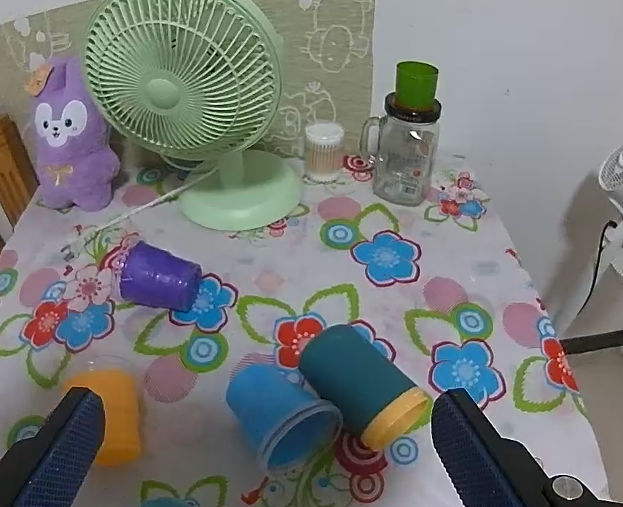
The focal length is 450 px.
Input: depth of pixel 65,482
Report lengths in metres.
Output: 0.082 m
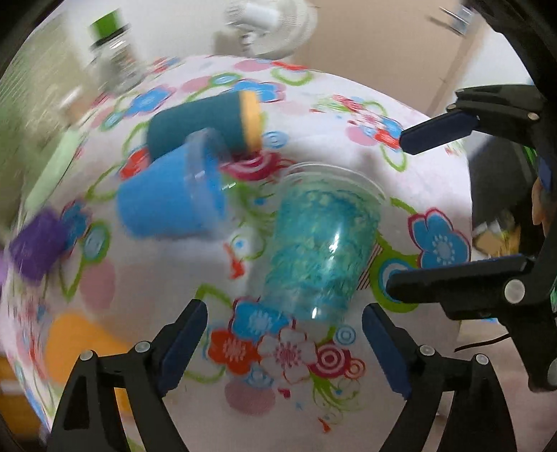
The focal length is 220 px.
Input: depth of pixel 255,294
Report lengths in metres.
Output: 0.154 m
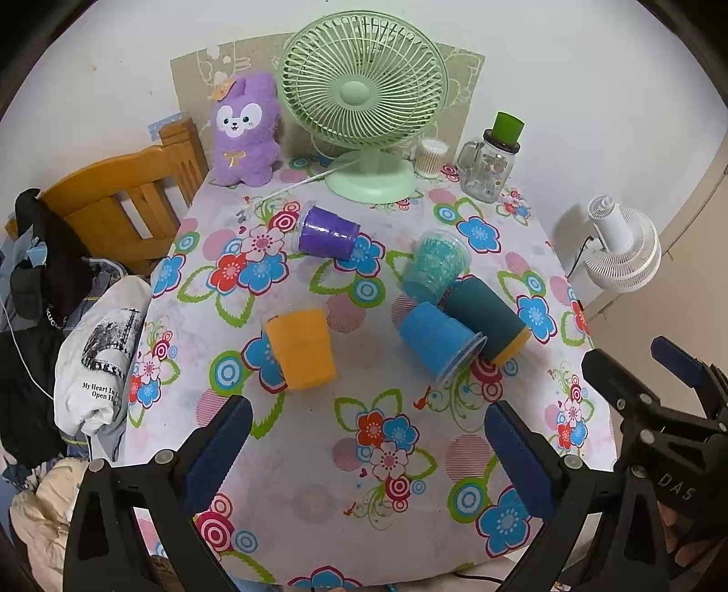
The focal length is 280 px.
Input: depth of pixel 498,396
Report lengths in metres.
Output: 0.312 m
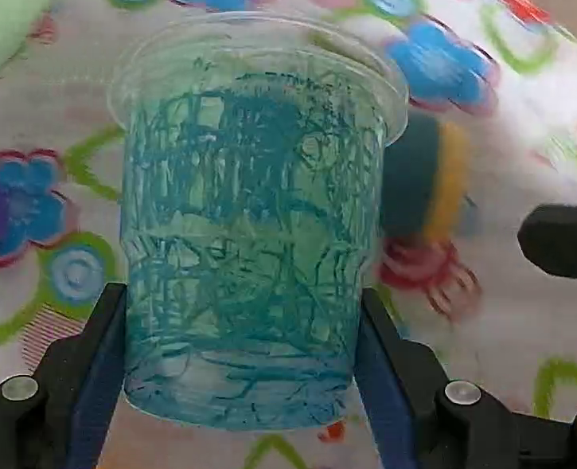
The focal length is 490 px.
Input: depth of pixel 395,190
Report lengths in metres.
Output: 0.222 m
